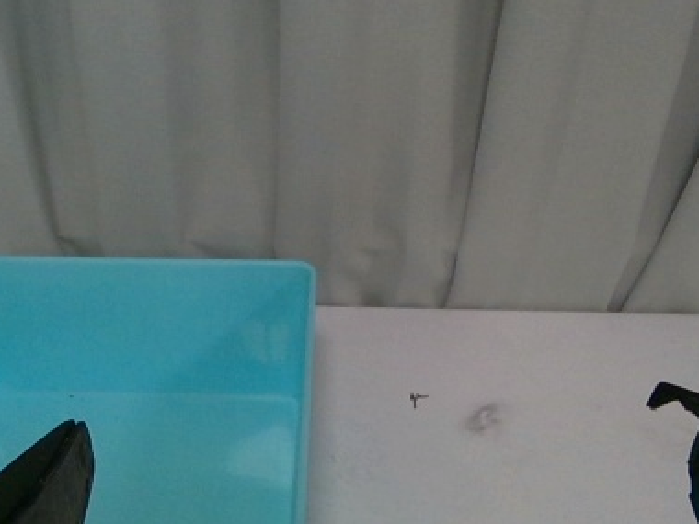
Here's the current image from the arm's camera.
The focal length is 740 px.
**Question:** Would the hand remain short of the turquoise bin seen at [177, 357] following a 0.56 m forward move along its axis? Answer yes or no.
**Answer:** No

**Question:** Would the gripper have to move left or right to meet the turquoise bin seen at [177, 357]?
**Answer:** Left

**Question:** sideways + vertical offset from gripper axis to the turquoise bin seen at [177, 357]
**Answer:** Left: 0.095 m and down: 0.219 m

